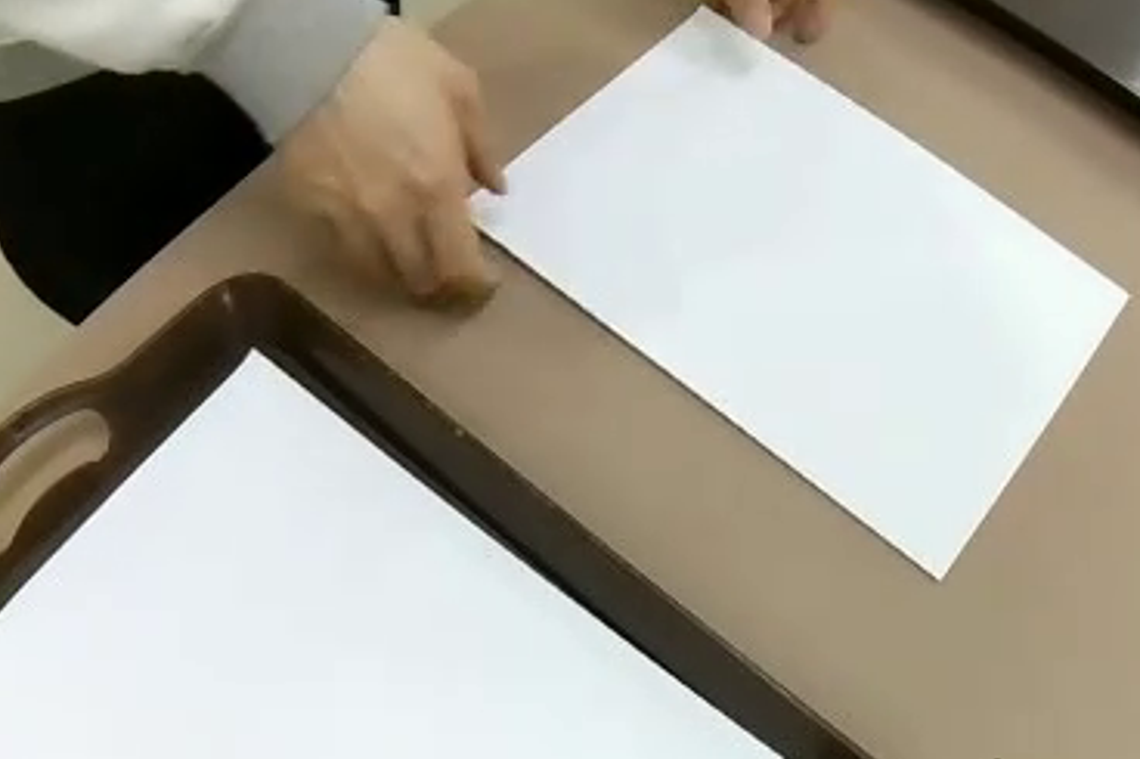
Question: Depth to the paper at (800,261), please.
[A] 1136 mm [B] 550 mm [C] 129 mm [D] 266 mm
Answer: [B] 550 mm

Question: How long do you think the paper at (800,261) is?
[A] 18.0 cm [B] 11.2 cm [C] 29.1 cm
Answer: [C] 29.1 cm

